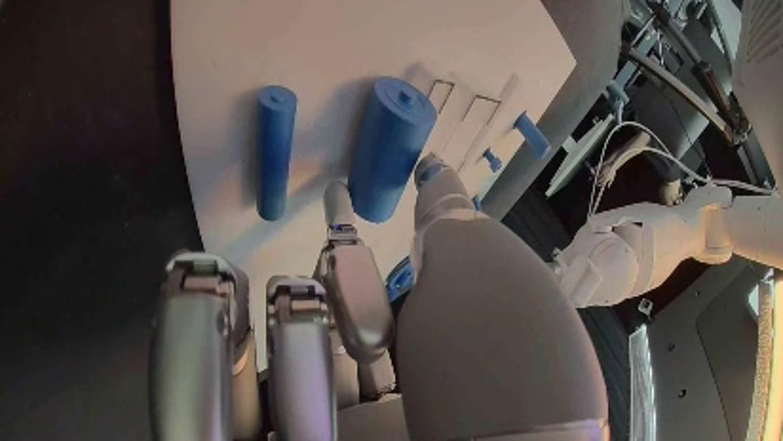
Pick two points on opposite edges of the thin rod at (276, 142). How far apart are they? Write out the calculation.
True size ≈ 4.9 cm
Edges: (276, 86), (276, 219)
Apparent size = 219 - 86 = 133 px
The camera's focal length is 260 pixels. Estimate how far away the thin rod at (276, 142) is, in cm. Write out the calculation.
Distance from the camera = focal length · true size / apparent size = 260 · 4.9 / 133 = 9.6 cm
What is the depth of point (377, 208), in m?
0.14
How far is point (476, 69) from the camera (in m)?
0.15
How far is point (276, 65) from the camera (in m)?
0.08
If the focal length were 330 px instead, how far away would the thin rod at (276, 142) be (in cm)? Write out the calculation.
Distance from the camera = focal length · true size / apparent size = 330 · 4.9 / 133 = 12.2 cm
